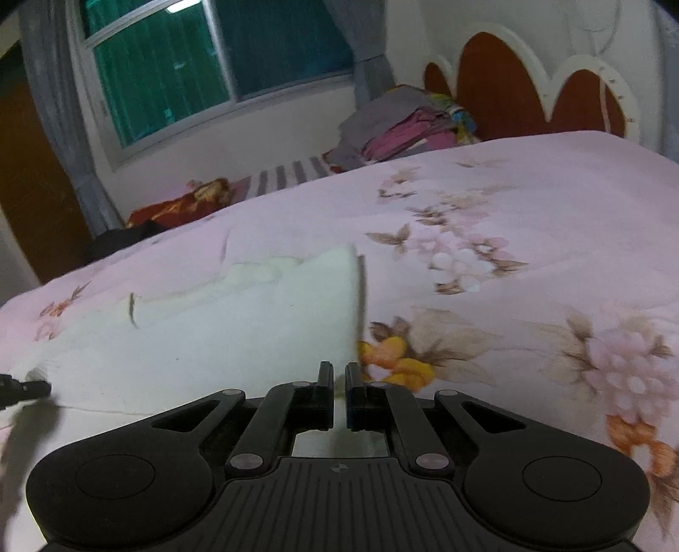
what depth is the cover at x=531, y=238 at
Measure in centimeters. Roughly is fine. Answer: 26 cm
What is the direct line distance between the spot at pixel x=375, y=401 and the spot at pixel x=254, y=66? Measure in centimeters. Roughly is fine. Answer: 198 cm
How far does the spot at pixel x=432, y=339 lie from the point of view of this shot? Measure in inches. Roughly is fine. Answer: 8 in
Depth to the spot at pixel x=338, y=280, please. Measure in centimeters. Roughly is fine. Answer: 27 cm
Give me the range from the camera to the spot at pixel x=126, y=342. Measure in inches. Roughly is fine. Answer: 10 in
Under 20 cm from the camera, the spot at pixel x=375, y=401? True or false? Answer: true
